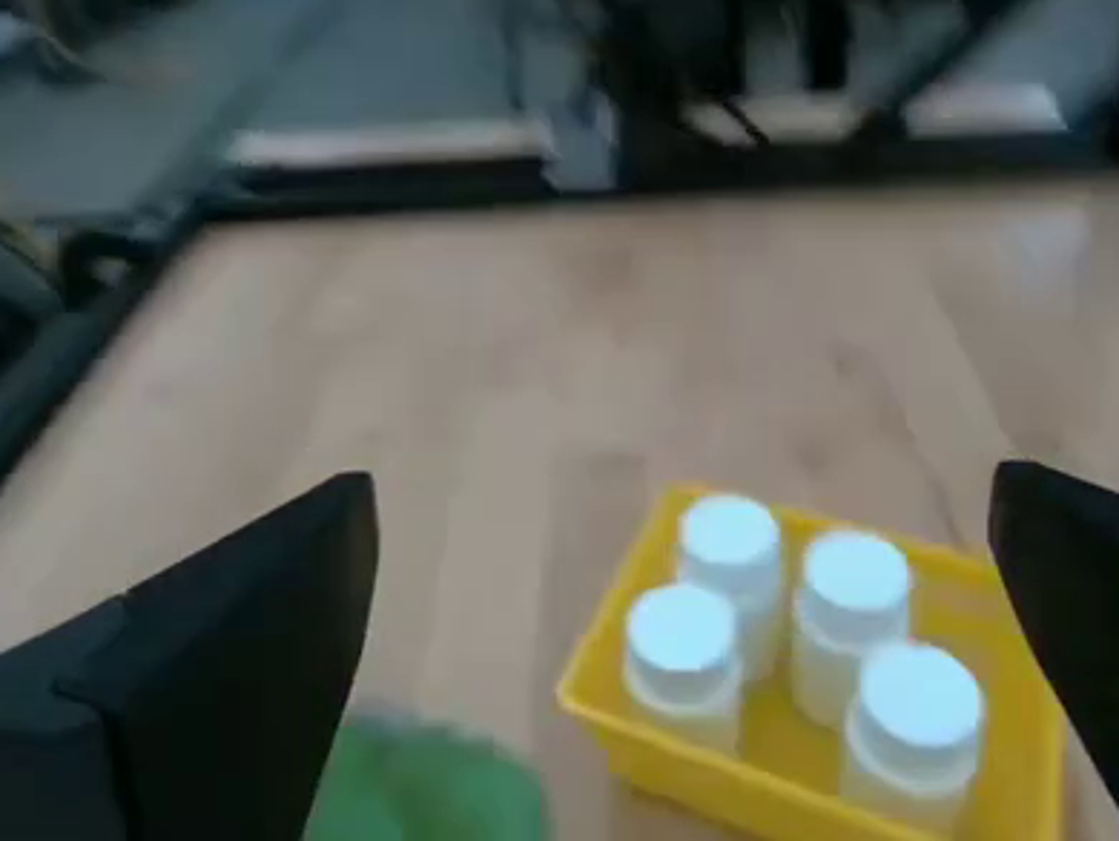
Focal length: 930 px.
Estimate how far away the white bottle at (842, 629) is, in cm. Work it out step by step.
Actual size ~ 4.1 cm
Opposite edges: (794, 626), (909, 634)
Size in pixels = sqrt((909 - 794)**2 + (634 - 626)**2) = 115 px
Distance = focal length * actual size / size in pixels = 930 * 4.1 / 115 = 33.2 cm
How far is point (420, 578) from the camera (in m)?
0.447
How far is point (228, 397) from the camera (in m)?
0.580
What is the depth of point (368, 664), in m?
0.407
